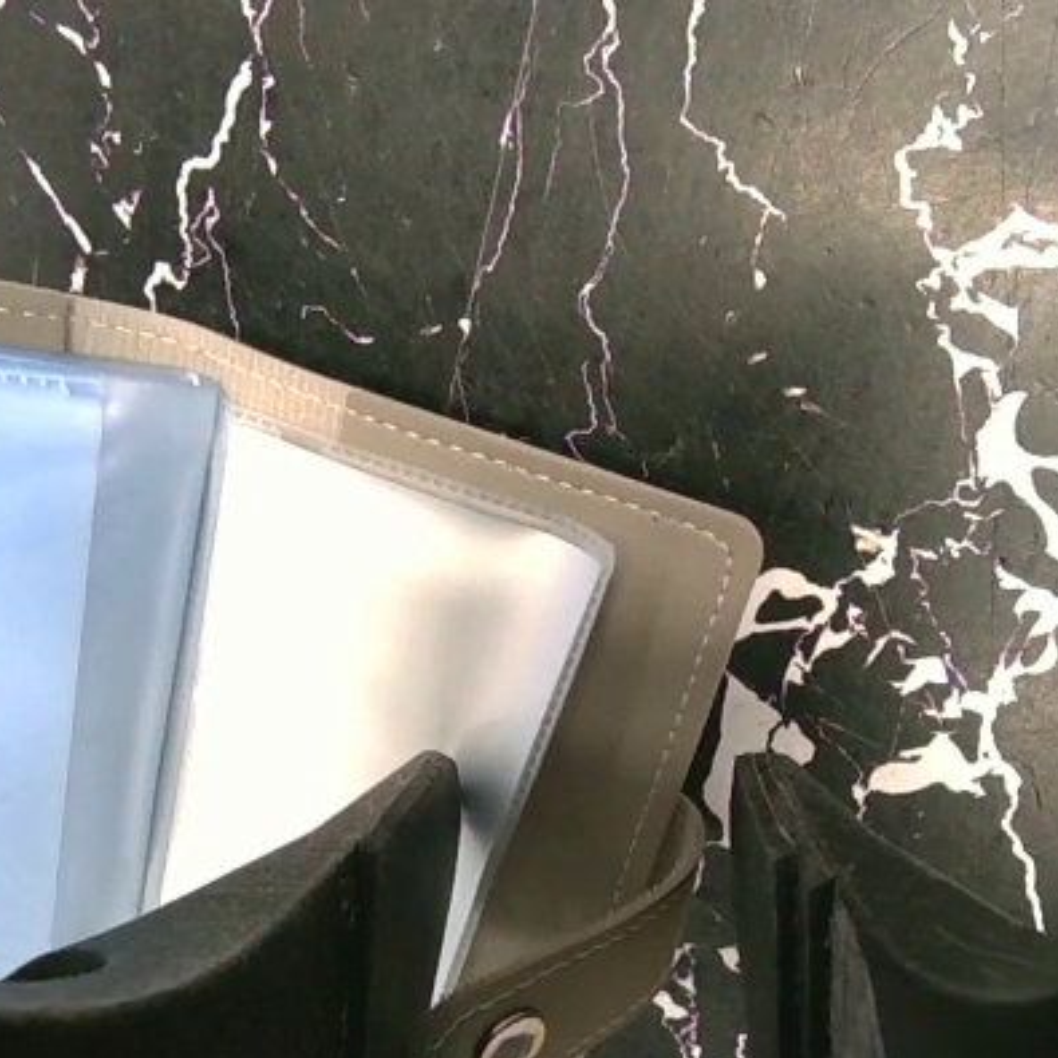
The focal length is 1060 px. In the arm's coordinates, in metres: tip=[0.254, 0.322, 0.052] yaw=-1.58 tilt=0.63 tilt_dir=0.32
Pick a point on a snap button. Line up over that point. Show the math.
Snap button: at (515, 1043)
Where the gripper would land: (592, 771)
Gap right in the image ≈ -0.001 m
Gap up in the image ≈ -0.022 m
Image right, in the arm's axes = (cos(yaw), sin(yaw)) = (cos(-1.58), sin(-1.58)) = (-0.009, -1.000)
Image up, in the arm's axes = (-sin(yaw), cos(yaw)) = (1.000, -0.009)
Move = gap right * image right + gap up * image up = -0.001 * (-0.009, -1.000) + (-0.022) * (1.000, -0.009) = (-0.022, 0.001) m
Target = tip + move = (0.254, 0.322) + (-0.022, 0.001) = (0.232, 0.323) m
Distance to move = sqrt((-0.022)^2 + 0.001^2) = 0.022 m
Lined up already (within 0.02 m)? 0.022 >= 0.02, so no
